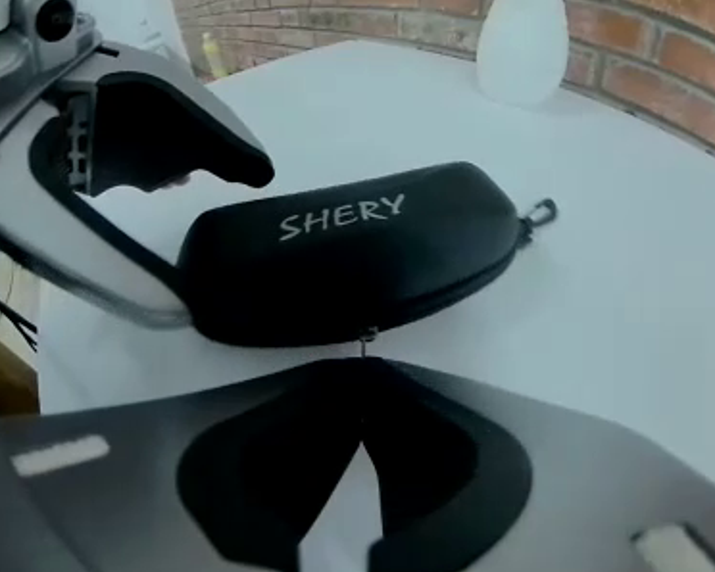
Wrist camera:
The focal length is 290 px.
In this image, the depth of point (210,215) is roughly 13 cm.
Relative to the camera, point (256,60) sits at a depth of 89 cm.
The range from the camera to point (293,167) is 22 cm.
From the camera's viewpoint, the farther of point (510,8) and point (262,114) is point (262,114).
